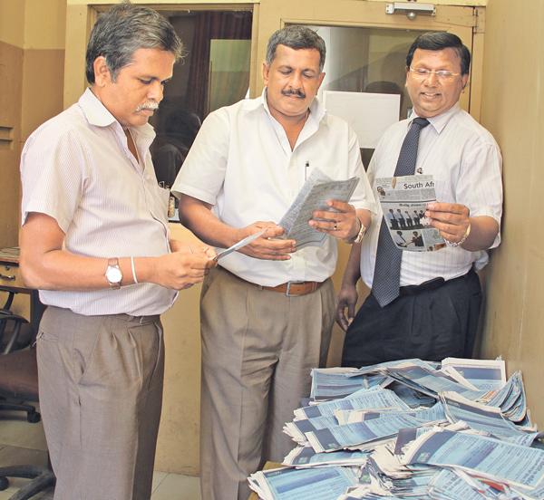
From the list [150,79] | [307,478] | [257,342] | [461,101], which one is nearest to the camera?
[307,478]

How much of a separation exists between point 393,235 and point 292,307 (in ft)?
1.48

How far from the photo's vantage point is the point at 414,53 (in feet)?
7.72

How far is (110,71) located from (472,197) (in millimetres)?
1181

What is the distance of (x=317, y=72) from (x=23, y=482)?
89.4 inches

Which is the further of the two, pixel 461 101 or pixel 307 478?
pixel 461 101

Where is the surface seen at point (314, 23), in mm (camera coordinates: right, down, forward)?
(198, -1067, 3211)

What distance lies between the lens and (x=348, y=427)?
5.34 ft

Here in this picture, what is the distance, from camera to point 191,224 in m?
2.22

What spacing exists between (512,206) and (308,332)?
0.75 m

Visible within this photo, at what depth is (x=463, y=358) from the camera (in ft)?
7.57

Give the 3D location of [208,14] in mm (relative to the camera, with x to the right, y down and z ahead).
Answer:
(-324, -1196, 3459)

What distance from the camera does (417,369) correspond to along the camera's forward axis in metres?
1.99

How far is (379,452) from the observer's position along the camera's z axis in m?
1.46

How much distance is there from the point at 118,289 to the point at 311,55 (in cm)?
99

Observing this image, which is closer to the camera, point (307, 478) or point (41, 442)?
point (307, 478)

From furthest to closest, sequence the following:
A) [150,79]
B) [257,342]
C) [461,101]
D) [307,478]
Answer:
[461,101]
[257,342]
[150,79]
[307,478]

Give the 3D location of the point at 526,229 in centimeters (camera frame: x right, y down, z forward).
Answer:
(71, -6, 191)

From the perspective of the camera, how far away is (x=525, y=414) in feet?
5.74

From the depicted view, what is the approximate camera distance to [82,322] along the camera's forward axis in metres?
1.74

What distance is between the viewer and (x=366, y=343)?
240cm

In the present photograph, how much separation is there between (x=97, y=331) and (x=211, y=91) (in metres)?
2.08
